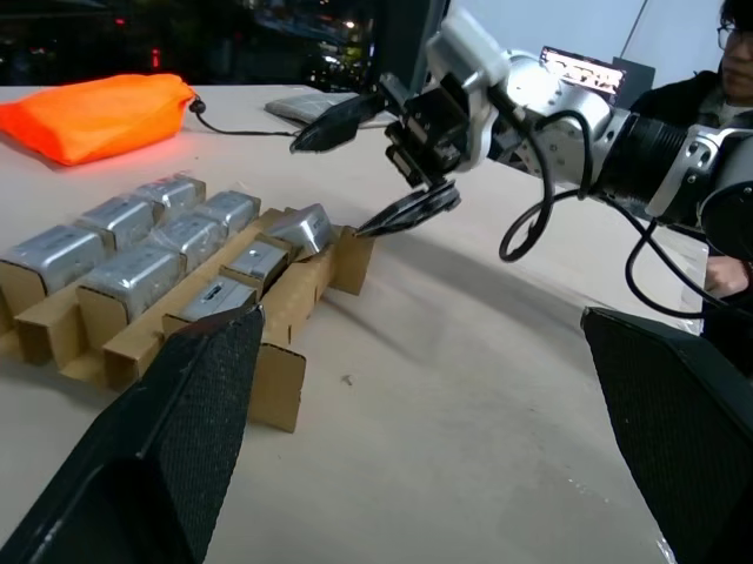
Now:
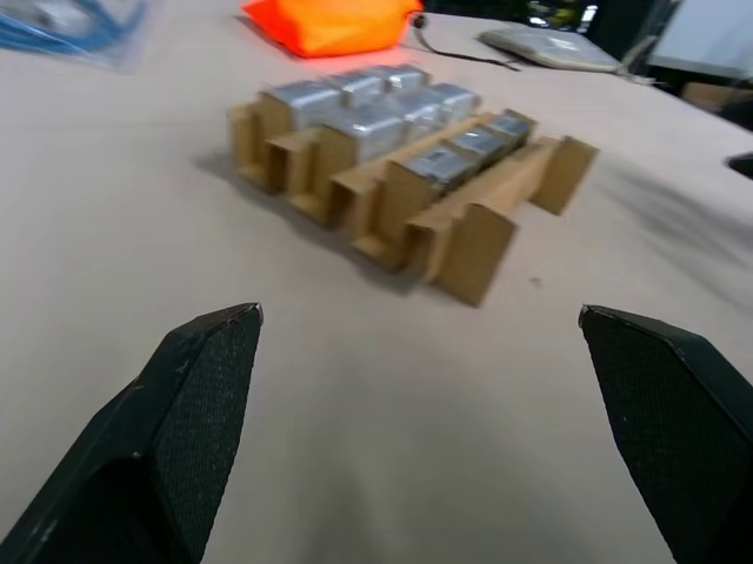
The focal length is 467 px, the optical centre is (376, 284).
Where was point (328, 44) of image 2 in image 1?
[95, 148]
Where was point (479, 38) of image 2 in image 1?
[265, 108]
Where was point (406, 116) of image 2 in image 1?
[180, 248]
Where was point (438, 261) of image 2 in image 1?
hidden
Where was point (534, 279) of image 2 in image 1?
[346, 376]
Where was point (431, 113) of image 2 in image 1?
[207, 235]
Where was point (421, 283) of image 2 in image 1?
hidden
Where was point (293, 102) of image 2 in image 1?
[43, 263]
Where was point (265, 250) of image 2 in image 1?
[34, 447]
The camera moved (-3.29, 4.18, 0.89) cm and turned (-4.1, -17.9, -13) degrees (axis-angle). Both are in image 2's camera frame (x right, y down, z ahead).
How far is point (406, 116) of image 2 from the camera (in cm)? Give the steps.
Match in image 1: (180, 248)
Lens distortion: small
With the camera's turn undone = (180, 248) rotated by (4.1, 17.9, 13) degrees = (350, 193)
Parallax in y = 193 − 116 = 77 px
Pixels from centre = 193 − 284 = -91 px
Depth = (focal length × move down − pixels from centre × move ahead) / parallax = (467 × 4.18 − (-91) × 0.89) / 77 = (1952.06 − (-80.99)) / 77 = 2033.05 / 77 = 26.4 cm
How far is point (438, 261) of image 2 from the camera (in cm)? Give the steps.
Match in image 1: hidden, so can't triangulate
Estimated depth ≈ 21.5 cm
